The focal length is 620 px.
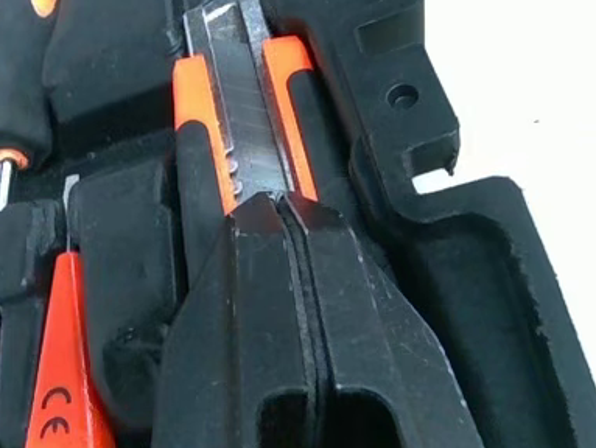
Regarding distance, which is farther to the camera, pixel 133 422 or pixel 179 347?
pixel 133 422

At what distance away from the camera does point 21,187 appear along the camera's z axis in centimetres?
14.0

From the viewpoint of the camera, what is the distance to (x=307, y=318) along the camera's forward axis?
0.224ft

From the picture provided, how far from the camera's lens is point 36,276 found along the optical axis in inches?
4.49

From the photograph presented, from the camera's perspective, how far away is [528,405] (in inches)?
3.17

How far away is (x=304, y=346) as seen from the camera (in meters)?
0.064

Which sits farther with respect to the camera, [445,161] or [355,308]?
[445,161]

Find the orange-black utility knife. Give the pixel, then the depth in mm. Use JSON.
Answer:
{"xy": [243, 101], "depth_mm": 120}

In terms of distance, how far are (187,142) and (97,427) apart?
0.171 ft

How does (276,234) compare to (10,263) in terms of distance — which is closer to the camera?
(276,234)

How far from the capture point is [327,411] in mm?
62

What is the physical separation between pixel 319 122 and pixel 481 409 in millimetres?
55

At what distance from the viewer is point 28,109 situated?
0.451 ft

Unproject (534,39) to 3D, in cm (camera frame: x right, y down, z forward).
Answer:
(5.0, -3.9, 13.3)

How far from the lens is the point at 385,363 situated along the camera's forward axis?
0.065 metres

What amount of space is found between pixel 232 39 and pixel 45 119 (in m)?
0.049

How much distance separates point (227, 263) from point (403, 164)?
0.033 m

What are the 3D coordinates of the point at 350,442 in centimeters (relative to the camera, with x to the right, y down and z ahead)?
(0.5, 2.2, 6.4)
